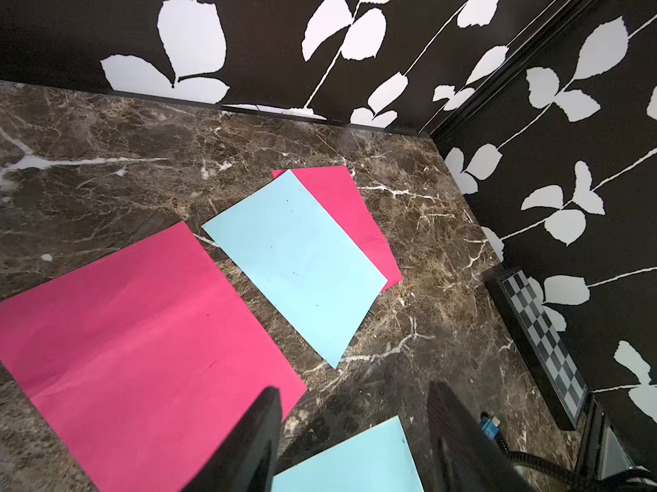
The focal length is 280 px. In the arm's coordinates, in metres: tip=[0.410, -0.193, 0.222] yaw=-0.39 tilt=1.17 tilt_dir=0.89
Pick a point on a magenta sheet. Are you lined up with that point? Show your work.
Magenta sheet: at (134, 340)
Where the gripper would land if it went straight down: (219, 426)
Offset right in the picture ≈ -0.081 m
Offset up in the picture ≈ 0.054 m
Picture right, in the arm's axes = (cos(yaw), sin(yaw)) = (cos(-0.39), sin(-0.39)) = (0.925, -0.380)
Picture up, in the arm's axes = (-sin(yaw), cos(yaw)) = (0.380, 0.925)
Move = offset right * picture right + offset up * picture up = -0.081 * (0.925, -0.380) + 0.054 * (0.380, 0.925) = (-0.054, 0.081) m
New position = tip + move = (0.410, -0.193) + (-0.054, 0.081) = (0.356, -0.112) m
Length of the move = sqrt((-0.054)^2 + 0.081^2) = 0.097 m
Lined up (within 0.02 m)? 0.097 >= 0.02, so no
